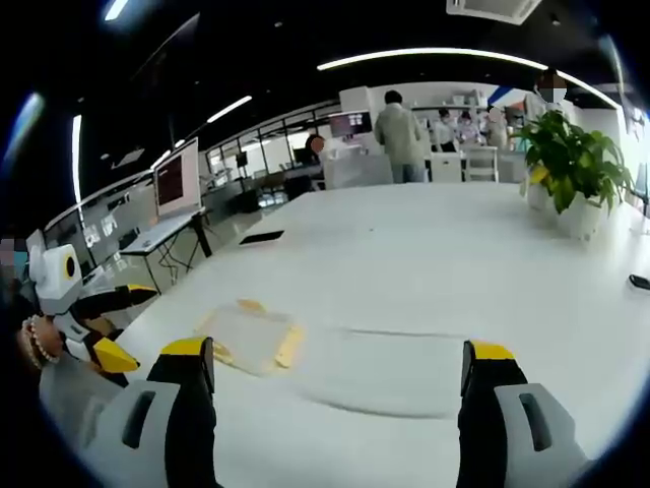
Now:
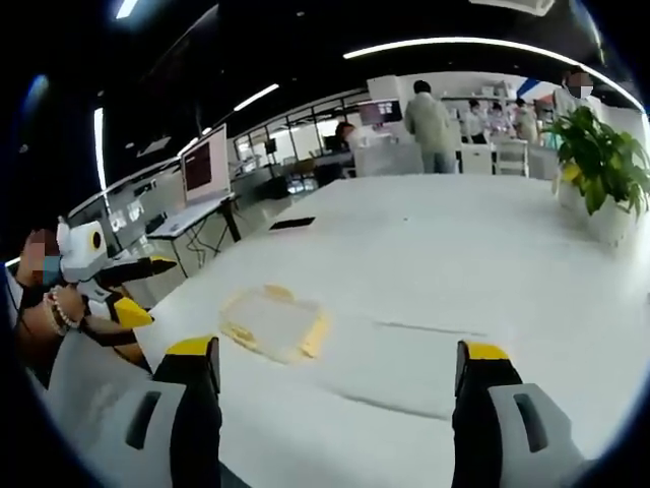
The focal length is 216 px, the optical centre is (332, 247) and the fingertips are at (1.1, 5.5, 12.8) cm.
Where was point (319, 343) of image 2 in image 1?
[292, 353]
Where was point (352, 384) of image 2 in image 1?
[329, 392]
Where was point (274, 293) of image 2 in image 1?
[247, 307]
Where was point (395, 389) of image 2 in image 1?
[371, 394]
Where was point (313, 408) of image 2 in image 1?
[292, 416]
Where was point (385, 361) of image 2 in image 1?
[359, 367]
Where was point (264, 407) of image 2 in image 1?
[244, 418]
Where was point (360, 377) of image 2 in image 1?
[335, 384]
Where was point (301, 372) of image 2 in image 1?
[277, 383]
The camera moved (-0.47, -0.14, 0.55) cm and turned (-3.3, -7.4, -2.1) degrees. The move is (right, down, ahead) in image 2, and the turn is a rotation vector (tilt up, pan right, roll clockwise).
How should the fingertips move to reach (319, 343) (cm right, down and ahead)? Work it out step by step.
Match in image 1: (292, 353)
Lens distortion: small
Without the rotation = (292, 353) rotated by (3.3, 7.4, 2.1) degrees = (318, 335)
Parallax in y = 335 - 343 = -8 px, too small to triangulate
Estimated depth ≈ 25.6 cm
Right of the camera ≈ -1.7 cm
Down from the camera ≈ 12.2 cm
Offset = (right, down, depth) - fingertips = (-1.7, 12.2, 25.6) - (1.1, 5.5, 12.8) = (-2.8, 6.7, 12.8) cm
Between the fingers? no
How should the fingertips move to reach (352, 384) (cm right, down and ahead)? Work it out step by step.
Match in image 1: (329, 392)
Lens distortion: too large to triangulate
Estimated depth ≈ 19.5 cm
Right of the camera ≈ 2.2 cm
Down from the camera ≈ 14.6 cm
Offset = (right, down, depth) - fingertips = (2.2, 14.6, 19.5) - (1.1, 5.5, 12.8) = (1.1, 9.1, 6.7) cm
Between the fingers? no
